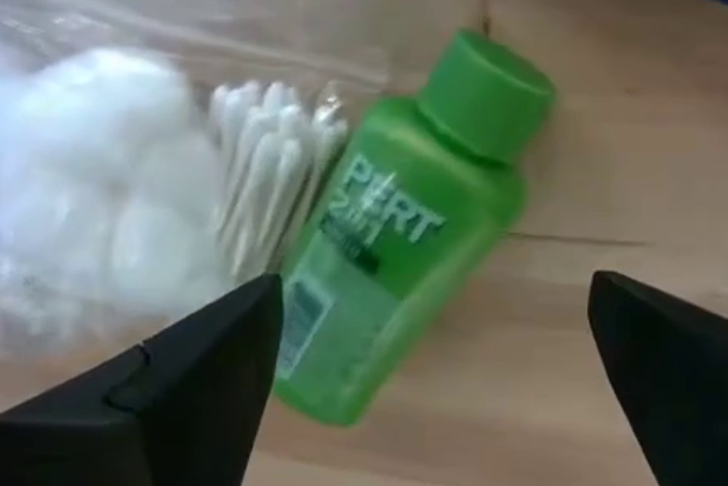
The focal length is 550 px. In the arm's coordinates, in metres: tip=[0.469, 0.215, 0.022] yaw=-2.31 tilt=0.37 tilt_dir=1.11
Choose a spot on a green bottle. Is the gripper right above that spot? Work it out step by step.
Green bottle: pixel (400, 238)
Going straight down, the gripper lands at: (453, 300)
Error right in the image ≈ -0.011 m
Error up in the image ≈ 0.013 m
Image right, in the arm's axes = (cos(yaw), sin(yaw)) = (cos(-2.31), sin(-2.31)) = (-0.674, -0.739)
Image up, in the arm's axes = (-sin(yaw), cos(yaw)) = (0.739, -0.674)
Move = error right · image right + error up · image up = -0.011 · (-0.674, -0.739) + 0.013 · (0.739, -0.674) = (0.017, -0.001) m
Target = tip + move = (0.469, 0.215) + (0.017, -0.001) = (0.486, 0.214) m
Length of the move = √(0.017² + (-0.001)²) = 0.017 m
Lined up (within 0.02 m)? 0.017 < 0.02, so yes
